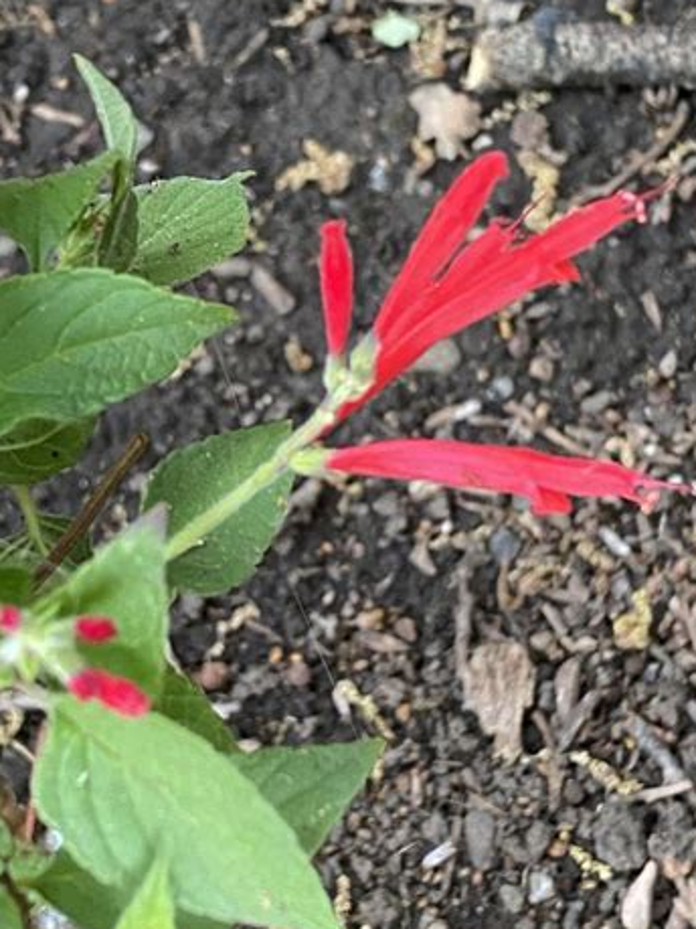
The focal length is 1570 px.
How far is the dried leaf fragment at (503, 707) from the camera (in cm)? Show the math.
Edge pixels: (504, 636), (504, 760)
True size ~ 3.0 cm
Apparent size = 760 - 636 = 124 px
Depth = focal length * true size / apparent size = 1570 * 3.0 / 124 = 38.0 cm
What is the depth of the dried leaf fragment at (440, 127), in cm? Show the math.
Edge pixels: (442, 82), (442, 159)
True size ~ 2.1 cm
Apparent size = 159 - 82 = 77 px
Depth = focal length * true size / apparent size = 1570 * 2.1 / 77 = 42.8 cm
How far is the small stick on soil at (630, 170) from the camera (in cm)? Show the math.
Edge pixels: (572, 209), (688, 103)
True size ~ 4.3 cm
Apparent size = sqrt((688 - 572)**2 + (209 - 103)**2) = 157 px
Depth = focal length * true size / apparent size = 1570 * 4.3 / 157 = 43.0 cm
